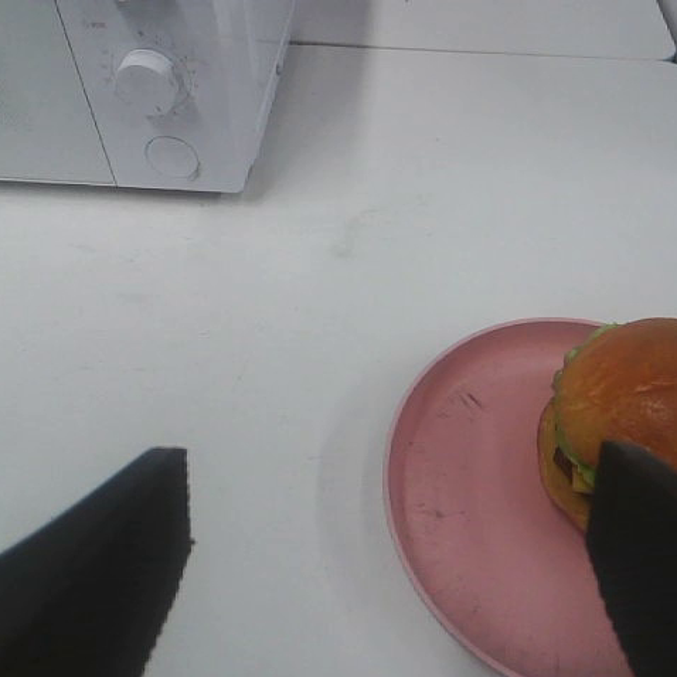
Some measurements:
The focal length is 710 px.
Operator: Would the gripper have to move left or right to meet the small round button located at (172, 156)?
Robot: The small round button located at (172, 156)? left.
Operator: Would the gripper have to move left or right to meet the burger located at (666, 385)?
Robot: The burger located at (666, 385)? right.
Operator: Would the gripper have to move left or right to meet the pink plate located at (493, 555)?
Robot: The pink plate located at (493, 555)? right.
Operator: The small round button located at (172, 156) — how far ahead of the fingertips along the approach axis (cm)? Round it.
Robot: 40 centimetres or so.
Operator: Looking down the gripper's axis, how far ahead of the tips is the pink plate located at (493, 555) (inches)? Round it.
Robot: About 7 inches.
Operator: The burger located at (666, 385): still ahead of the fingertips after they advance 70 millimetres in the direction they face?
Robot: Yes.
